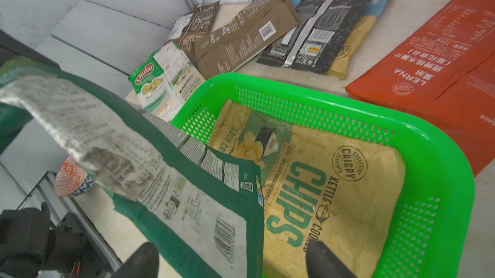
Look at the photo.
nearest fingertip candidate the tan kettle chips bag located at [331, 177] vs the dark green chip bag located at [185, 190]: the dark green chip bag
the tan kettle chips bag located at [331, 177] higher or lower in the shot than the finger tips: higher
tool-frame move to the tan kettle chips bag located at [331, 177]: right by 137 mm / down by 106 mm / forward by 173 mm
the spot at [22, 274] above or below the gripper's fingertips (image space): below
